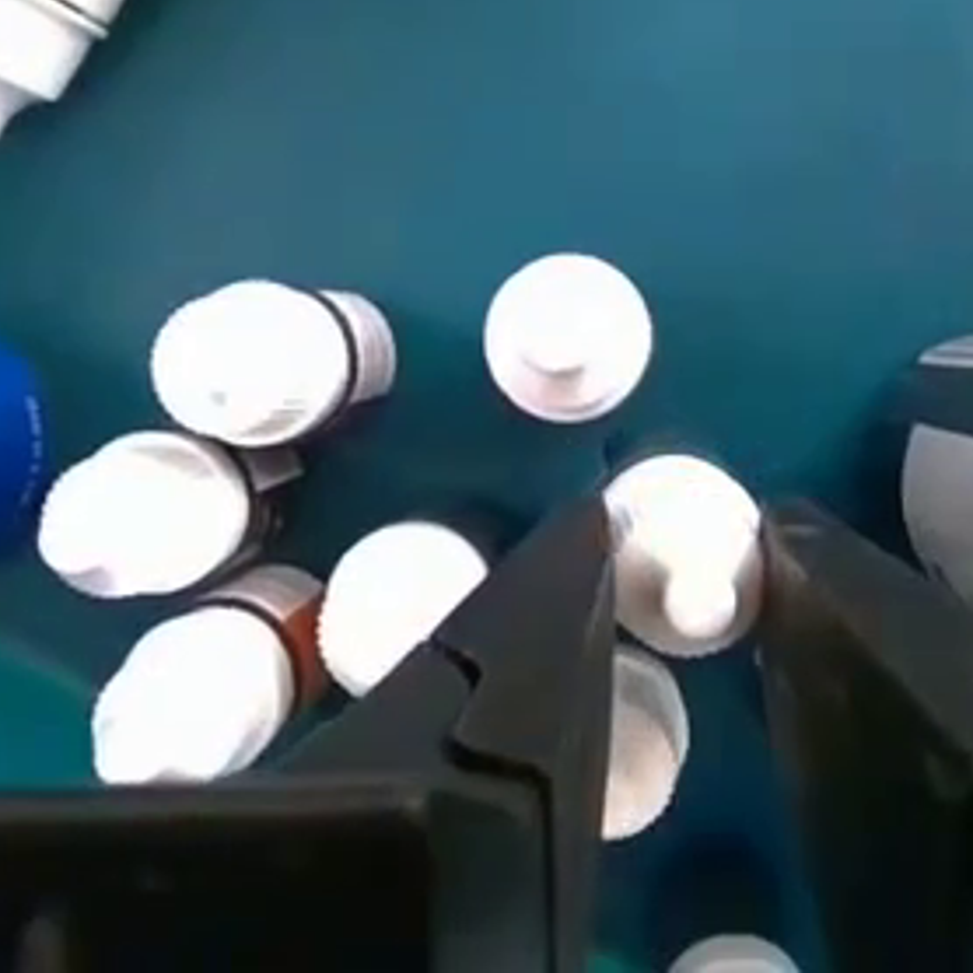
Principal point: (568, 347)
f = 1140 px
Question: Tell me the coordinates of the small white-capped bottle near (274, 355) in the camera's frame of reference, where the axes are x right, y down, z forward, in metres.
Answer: [-0.031, 0.001, 0.114]

